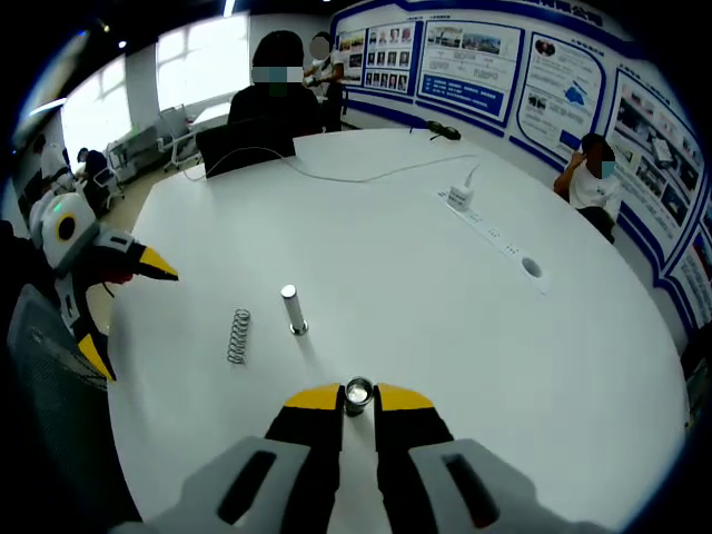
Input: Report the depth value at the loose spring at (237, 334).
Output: 197 mm
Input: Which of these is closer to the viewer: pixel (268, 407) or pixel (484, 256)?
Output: Pixel (268, 407)
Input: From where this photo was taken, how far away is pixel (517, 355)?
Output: 199 mm
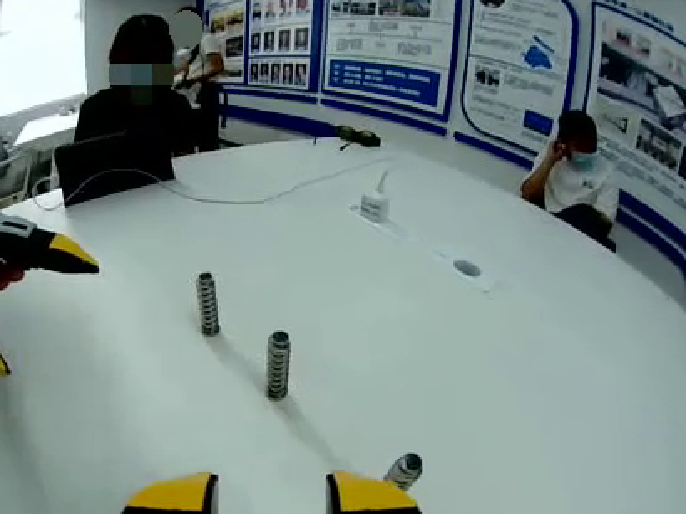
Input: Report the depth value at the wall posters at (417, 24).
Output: 1973 mm
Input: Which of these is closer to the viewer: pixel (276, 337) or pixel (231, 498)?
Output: Pixel (231, 498)
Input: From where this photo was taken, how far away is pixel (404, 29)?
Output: 2056 mm
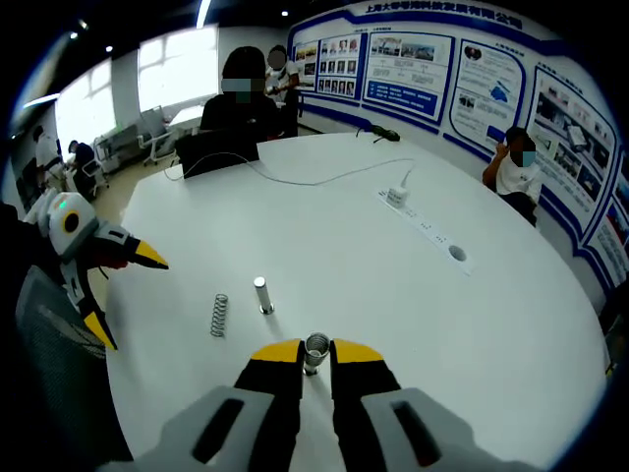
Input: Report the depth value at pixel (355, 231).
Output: 346 mm
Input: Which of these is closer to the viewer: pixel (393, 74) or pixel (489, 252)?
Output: Pixel (489, 252)
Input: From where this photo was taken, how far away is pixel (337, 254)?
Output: 305 mm
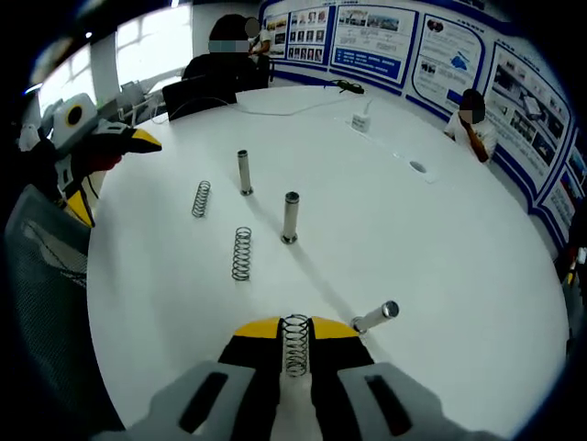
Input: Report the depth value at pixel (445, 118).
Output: 1244 mm
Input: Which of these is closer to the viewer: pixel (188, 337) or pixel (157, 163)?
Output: Pixel (188, 337)
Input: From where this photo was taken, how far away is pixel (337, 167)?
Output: 288 mm
